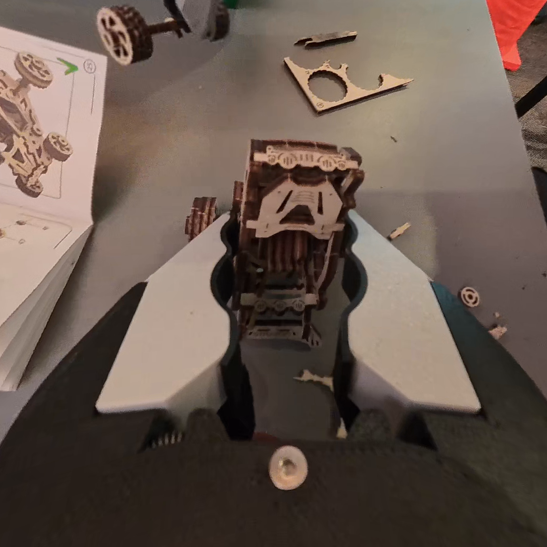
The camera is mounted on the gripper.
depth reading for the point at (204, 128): 0.214 meters
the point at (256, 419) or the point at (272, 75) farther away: The point at (272, 75)
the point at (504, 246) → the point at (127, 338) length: 0.249 meters
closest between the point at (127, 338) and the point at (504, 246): The point at (127, 338)
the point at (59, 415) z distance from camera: 0.065 meters
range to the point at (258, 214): 0.109 meters
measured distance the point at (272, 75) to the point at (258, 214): 0.183 meters
